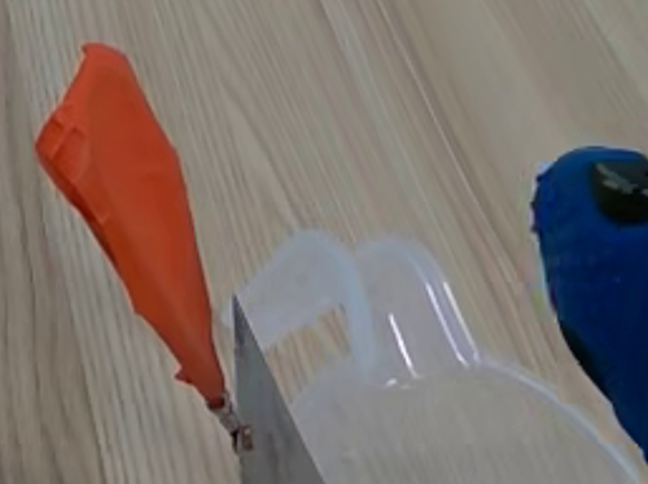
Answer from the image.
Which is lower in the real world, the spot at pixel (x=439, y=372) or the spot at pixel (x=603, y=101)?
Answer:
spot at pixel (x=603, y=101)
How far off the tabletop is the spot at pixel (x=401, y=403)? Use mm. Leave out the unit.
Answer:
65
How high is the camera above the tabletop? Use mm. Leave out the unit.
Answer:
234
